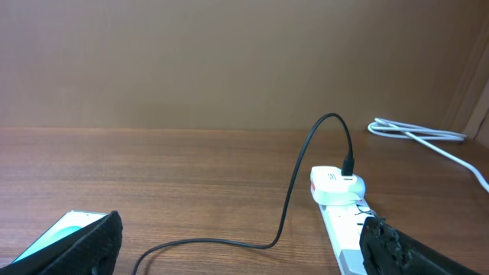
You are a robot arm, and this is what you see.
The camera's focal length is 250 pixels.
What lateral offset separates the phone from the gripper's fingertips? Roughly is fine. left 23 centimetres
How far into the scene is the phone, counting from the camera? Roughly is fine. around 34 centimetres
